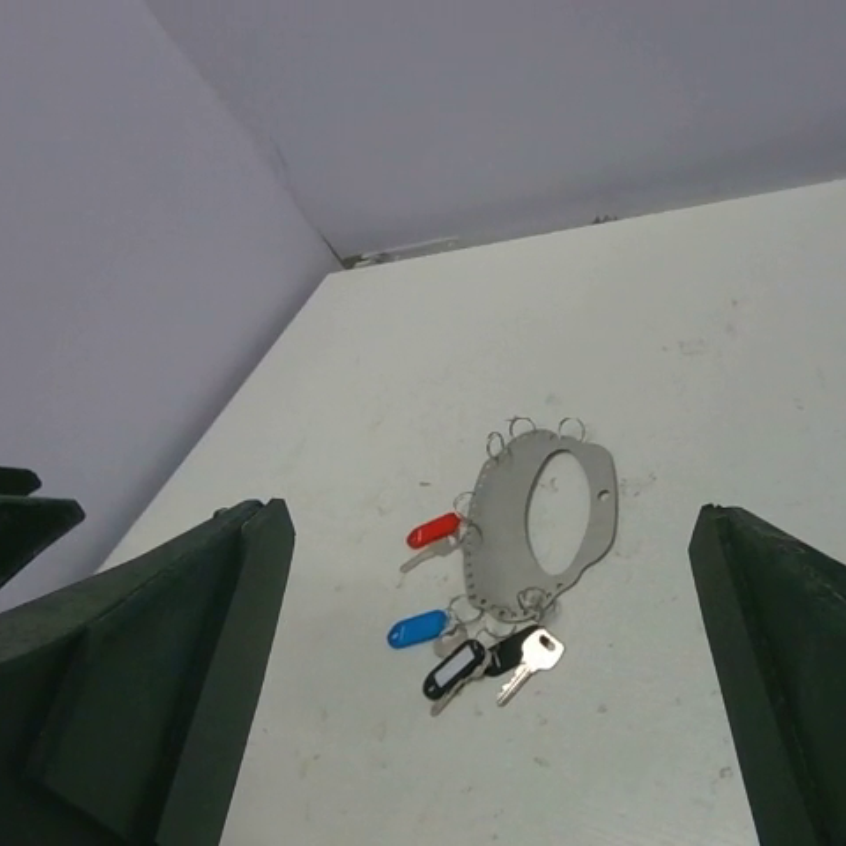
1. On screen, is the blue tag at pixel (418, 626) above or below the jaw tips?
Below
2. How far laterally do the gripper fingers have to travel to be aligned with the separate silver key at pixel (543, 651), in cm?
Right 2.8 centimetres
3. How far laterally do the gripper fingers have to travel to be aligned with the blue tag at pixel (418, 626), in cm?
Left 5.6 centimetres
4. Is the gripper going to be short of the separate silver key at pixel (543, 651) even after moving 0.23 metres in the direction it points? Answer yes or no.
No
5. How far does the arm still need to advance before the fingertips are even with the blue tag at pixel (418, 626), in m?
0.152 metres
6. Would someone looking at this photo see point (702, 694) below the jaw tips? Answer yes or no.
Yes
